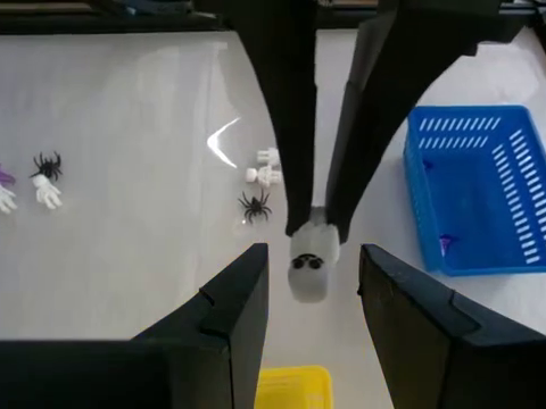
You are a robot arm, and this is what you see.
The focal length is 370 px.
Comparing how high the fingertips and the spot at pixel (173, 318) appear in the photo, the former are higher.
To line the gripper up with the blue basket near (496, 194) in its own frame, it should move 19.0 centimetres to the right and 6.2 centimetres down.
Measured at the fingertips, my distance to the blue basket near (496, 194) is 31.2 centimetres.
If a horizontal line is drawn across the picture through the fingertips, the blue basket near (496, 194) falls above it.
